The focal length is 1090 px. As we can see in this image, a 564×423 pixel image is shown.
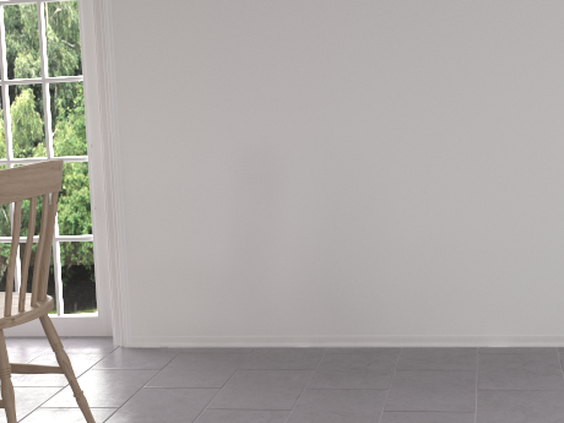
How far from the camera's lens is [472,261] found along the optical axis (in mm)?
4383

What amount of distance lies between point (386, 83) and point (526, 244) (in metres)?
0.84

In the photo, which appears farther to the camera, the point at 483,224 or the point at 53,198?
the point at 483,224

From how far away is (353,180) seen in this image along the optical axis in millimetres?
4430

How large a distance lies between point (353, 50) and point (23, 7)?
1543 millimetres

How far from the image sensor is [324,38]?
4379 mm

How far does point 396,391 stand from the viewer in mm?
3851

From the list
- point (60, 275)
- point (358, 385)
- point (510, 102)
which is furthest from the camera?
point (60, 275)

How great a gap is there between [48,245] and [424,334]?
1739 millimetres

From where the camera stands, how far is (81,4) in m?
4.75

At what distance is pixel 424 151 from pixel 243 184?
76 cm

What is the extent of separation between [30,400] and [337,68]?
1.75 meters

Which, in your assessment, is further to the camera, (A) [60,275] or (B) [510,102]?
(A) [60,275]

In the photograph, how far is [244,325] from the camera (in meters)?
4.59

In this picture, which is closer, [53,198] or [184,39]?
[53,198]

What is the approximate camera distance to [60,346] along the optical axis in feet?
11.4

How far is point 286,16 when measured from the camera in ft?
14.4

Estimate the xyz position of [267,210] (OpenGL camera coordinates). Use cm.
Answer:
(-6, 1, -451)

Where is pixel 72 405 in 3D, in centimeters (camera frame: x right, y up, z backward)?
(-74, -68, -387)

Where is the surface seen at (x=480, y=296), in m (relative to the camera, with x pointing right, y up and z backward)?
(0.79, -0.34, -4.40)

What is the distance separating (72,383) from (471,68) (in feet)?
6.46

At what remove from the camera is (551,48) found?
166 inches

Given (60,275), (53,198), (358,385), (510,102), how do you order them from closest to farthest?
(53,198) → (358,385) → (510,102) → (60,275)
